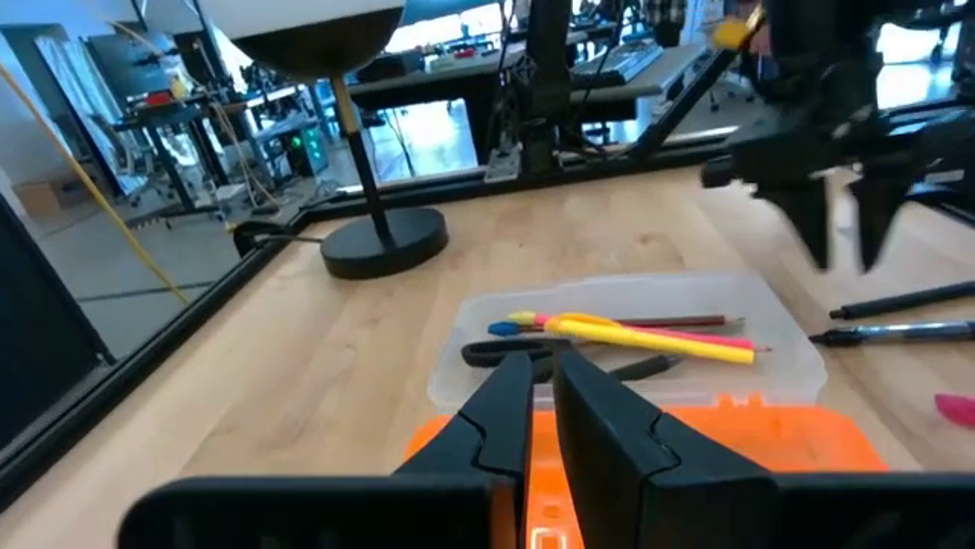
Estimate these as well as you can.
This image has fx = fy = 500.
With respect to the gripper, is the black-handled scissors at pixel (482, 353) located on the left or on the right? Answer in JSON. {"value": "left"}
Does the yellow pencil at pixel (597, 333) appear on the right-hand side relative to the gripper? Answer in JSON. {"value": true}
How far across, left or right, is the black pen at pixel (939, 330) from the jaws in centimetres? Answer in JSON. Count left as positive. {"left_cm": -26.3}
